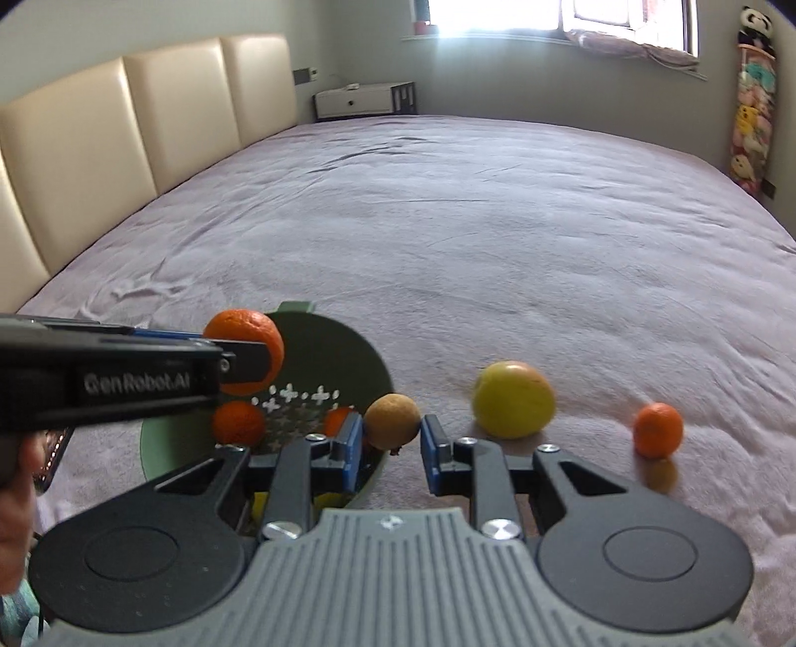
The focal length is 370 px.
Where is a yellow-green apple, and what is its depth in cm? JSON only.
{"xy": [513, 398], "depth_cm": 26.8}
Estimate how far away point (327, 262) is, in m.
0.522
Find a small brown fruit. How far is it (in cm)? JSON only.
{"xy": [393, 421], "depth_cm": 13.8}
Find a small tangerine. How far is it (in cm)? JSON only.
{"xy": [658, 428], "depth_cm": 23.2}
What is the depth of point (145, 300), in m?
0.512
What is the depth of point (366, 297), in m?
0.449
